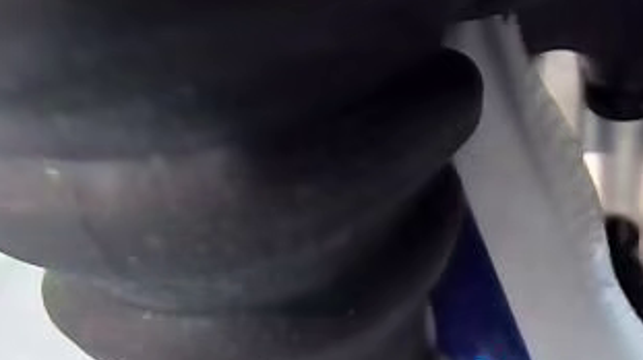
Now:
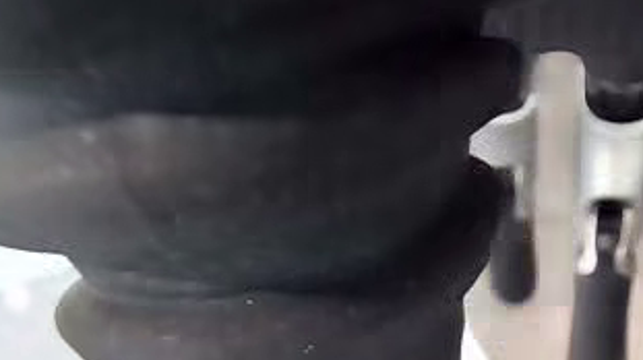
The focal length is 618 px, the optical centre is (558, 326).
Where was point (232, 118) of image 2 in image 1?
on the gripper
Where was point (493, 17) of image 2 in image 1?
on the gripper
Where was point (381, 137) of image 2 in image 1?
on the gripper
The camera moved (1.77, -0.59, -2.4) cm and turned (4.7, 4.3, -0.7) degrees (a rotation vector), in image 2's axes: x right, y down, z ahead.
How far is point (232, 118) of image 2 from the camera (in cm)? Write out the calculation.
Match in image 1: it moves with the camera, so can't triangulate
Estimated depth ~ 4.5 cm
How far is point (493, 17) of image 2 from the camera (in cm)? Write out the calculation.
Match in image 1: it moves with the camera, so can't triangulate
Estimated depth ~ 5.9 cm
